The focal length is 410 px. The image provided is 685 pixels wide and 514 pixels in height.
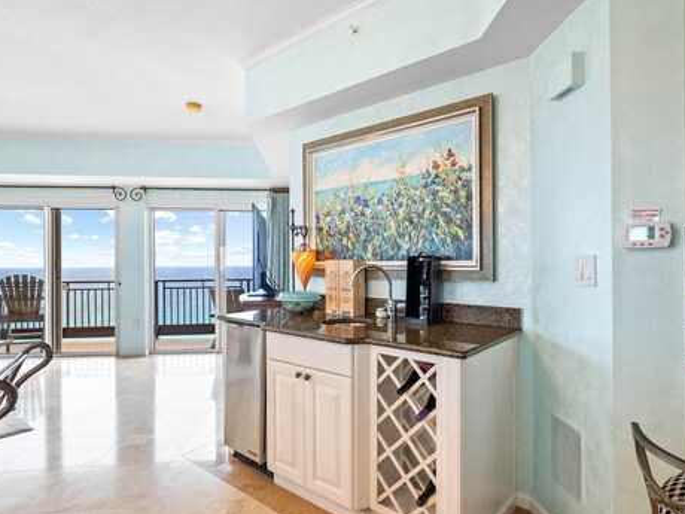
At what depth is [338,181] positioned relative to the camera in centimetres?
290

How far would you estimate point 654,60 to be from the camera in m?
1.37

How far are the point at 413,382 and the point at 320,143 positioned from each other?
188 centimetres

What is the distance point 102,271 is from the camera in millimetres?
6991

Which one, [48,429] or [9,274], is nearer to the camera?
[48,429]

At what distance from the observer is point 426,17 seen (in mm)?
2031

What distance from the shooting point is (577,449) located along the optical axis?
1672mm

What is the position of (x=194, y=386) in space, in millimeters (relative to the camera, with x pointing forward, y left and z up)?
(4274, 1485, -1321)

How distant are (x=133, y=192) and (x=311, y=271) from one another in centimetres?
379

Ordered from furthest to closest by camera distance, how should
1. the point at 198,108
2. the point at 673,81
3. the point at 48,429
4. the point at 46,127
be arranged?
the point at 46,127
the point at 198,108
the point at 48,429
the point at 673,81

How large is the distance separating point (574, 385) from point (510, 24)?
1556 millimetres

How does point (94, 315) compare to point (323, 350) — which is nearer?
point (323, 350)

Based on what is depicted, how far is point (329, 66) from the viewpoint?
2.50 m

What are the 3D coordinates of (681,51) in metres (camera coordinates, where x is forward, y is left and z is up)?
(1.33, -1.15, 0.69)

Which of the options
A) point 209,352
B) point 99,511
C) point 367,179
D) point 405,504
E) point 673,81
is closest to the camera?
point 673,81

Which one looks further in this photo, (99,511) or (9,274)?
(9,274)

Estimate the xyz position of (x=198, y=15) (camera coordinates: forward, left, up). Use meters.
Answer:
(2.44, 0.80, 1.36)

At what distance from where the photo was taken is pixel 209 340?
6.61 metres

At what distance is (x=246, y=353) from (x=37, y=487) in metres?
1.32

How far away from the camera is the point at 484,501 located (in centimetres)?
173

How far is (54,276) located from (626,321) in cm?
642

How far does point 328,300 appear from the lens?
8.92ft

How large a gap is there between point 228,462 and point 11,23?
2.93m
